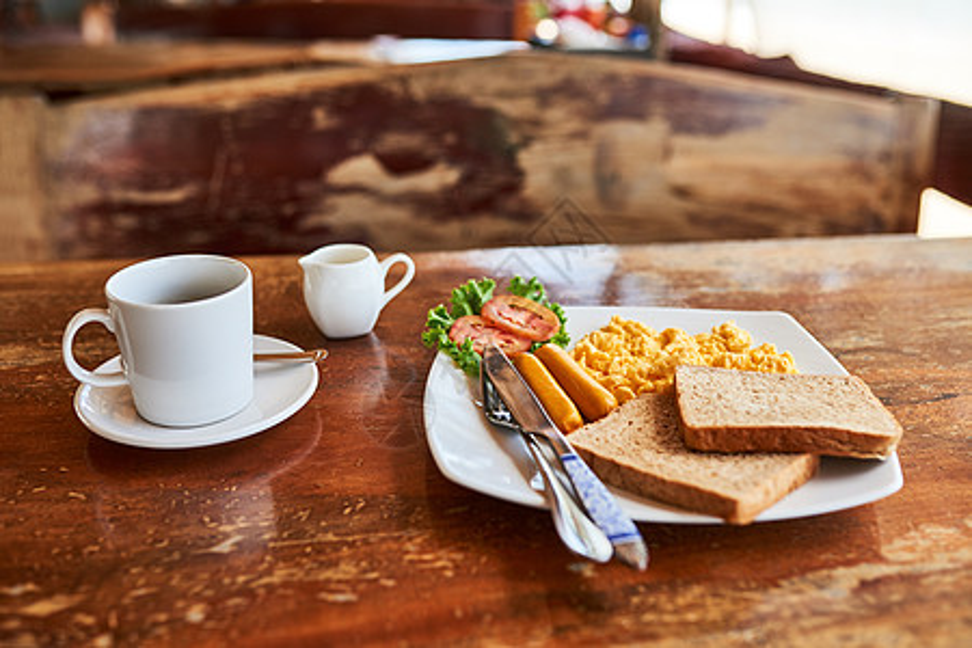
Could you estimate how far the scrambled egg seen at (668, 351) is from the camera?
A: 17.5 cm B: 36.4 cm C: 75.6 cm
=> C: 75.6 cm
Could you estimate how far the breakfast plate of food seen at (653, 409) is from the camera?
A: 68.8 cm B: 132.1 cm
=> A: 68.8 cm
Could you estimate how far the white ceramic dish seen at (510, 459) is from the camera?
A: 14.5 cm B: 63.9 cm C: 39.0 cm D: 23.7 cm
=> B: 63.9 cm
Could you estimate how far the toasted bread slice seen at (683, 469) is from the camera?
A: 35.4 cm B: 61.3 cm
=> B: 61.3 cm
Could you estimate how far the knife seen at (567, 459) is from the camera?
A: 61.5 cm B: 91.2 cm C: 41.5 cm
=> A: 61.5 cm
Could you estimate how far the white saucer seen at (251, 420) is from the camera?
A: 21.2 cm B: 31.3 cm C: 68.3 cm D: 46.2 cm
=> C: 68.3 cm
